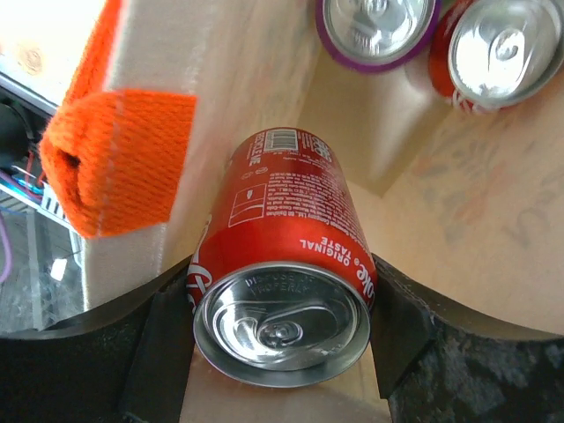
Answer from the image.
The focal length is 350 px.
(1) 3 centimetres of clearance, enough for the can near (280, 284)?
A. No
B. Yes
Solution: A.
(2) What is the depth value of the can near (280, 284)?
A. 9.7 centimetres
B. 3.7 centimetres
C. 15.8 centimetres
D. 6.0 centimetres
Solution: A.
